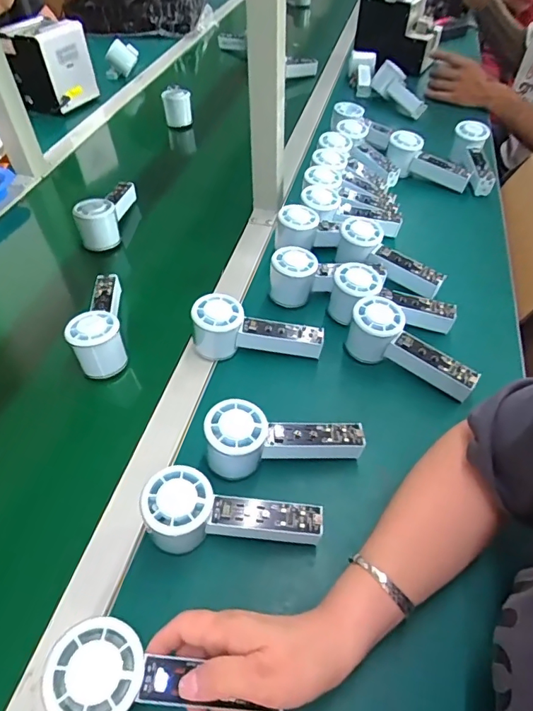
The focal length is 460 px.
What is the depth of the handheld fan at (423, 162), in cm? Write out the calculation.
Edge pixels: (389, 138), (462, 193)
True size ~ 16.6 cm
Size in the image = sqrt((462 - 389)**2 + (193 - 138)**2) = 91 px
Depth = focal length * true size / size in the image = 460 * 16.6 / 91 = 83.9 cm
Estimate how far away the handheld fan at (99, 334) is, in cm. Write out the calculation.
Edge pixels: (97, 276), (107, 379)
True size ~ 12.7 cm
Size in the image = sqrt((107 - 97)**2 + (379 - 276)**2) = 103 px
Depth = focal length * true size / size in the image = 460 * 12.7 / 103 = 56.7 cm
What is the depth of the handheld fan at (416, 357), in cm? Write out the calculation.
Edge pixels: (350, 321), (480, 374)
True size ~ 16.0 cm
Size in the image = sqrt((480 - 350)**2 + (374 - 321)**2) = 140 px
Depth = focal length * true size / size in the image = 460 * 16.0 / 140 = 52.6 cm
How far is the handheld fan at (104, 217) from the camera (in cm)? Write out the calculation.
Edge pixels: (75, 226), (136, 199)
True size ~ 10.5 cm
Size in the image = sqrt((136 - 75)**2 + (226 - 199)**2) = 67 px
Depth = focal length * true size / size in the image = 460 * 10.5 / 67 = 72.1 cm
